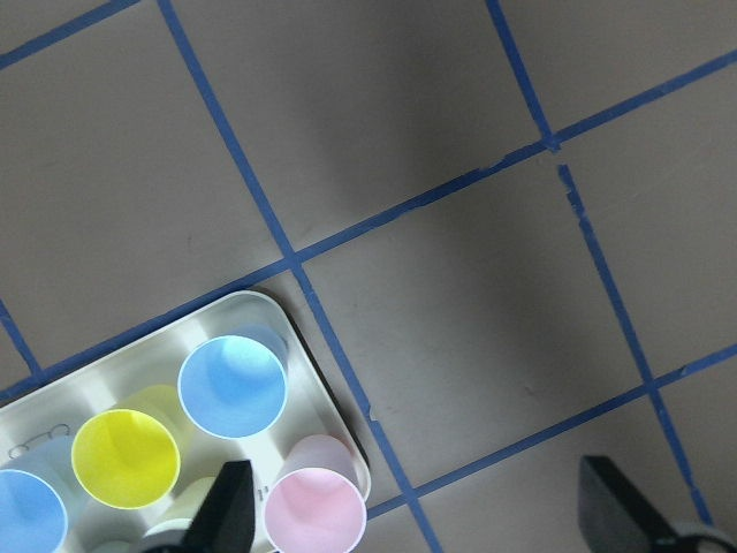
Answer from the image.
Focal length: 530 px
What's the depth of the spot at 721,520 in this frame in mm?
roughly 506 mm

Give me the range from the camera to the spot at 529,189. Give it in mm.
roughly 455 mm

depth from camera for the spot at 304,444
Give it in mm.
roughly 455 mm

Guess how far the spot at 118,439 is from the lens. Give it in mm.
roughly 431 mm

